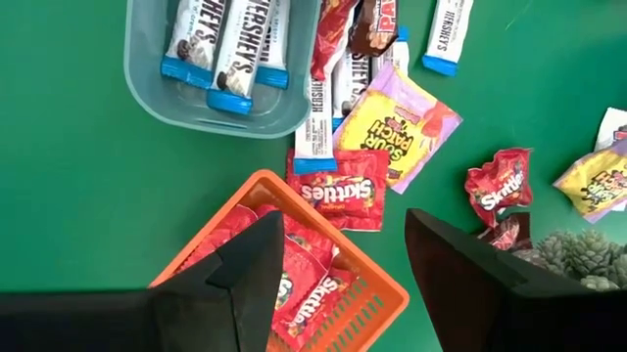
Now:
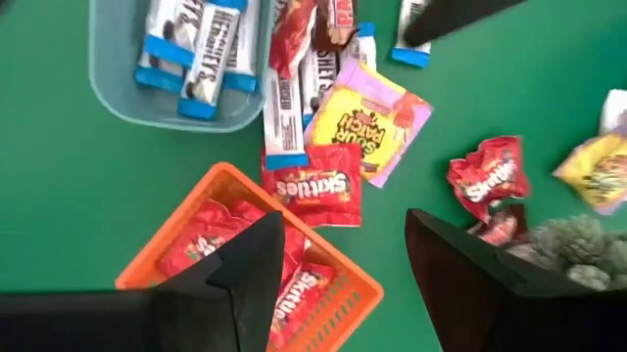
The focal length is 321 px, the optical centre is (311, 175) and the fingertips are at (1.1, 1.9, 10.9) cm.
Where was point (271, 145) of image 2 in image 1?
[301, 148]
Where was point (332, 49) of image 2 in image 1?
[367, 52]
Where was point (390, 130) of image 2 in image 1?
[417, 139]
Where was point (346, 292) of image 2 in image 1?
[365, 296]
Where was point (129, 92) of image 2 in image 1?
[157, 86]
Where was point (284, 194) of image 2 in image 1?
[309, 198]
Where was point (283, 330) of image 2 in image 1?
[301, 333]
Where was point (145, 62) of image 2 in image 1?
[172, 52]
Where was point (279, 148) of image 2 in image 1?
[308, 151]
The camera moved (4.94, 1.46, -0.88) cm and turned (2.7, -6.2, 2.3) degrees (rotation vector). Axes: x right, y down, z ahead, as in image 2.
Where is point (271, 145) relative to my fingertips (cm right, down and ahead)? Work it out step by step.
Same point in image 1: (301, 148)
Lens distortion: small
Without the rotation = (301, 148) rotated by (-2.7, 6.2, -2.3) degrees = (335, 163)
Disparity in x = 335 - 271 = 64 px
Pixels from centre = 335 - 311 = 24 px
Depth = (focal length * move right - pixels from centre * move ahead) / disparity = (321 * 4.94 - 24 * (-0.88)) / 64 = (1585.74 - (-21.12)) / 64 = 1606.86 / 64 = 25.1 cm
Right of the camera = (x - centre x) * depth / focal length = (271 - 311) * 25.1 / 321 = -3.1 cm
Down from the camera = (y - centre y) * depth / focal length = (145 - 175) * 25.1 / 321 = -2.3 cm
Offset = (right, down, depth) - fingertips = (-3.1, -2.3, 25.1) - (1.1, 1.9, 10.9) = (-4.2, -4.2, 14.2) cm
Would the fingertips close on that exact spot? no
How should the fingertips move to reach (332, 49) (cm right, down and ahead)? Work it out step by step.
Same point in image 1: (367, 52)
Lens distortion: small
Without the rotation = (367, 52) rotated by (-2.7, 6.2, -2.3) degrees = (398, 63)
Disparity in x = 398 - 332 = 66 px
Pixels from centre = 398 - 311 = 87 px
Depth = (focal length * move right - pixels from centre * move ahead) / disparity = (321 * 4.94 - 87 * (-0.88)) / 66 = (1585.74 - (-76.56)) / 66 = 1662.3 / 66 = 25.2 cm
Right of the camera = (x - centre x) * depth / focal length = (332 - 311) * 25.2 / 321 = 1.6 cm
Down from the camera = (y - centre y) * depth / focal length = (49 - 175) * 25.2 / 321 = -9.9 cm
Offset = (right, down, depth) - fingertips = (1.6, -9.9, 25.2) - (1.1, 1.9, 10.9) = (0.5, -11.8, 14.3) cm
Would the fingertips close on that exact spot? no
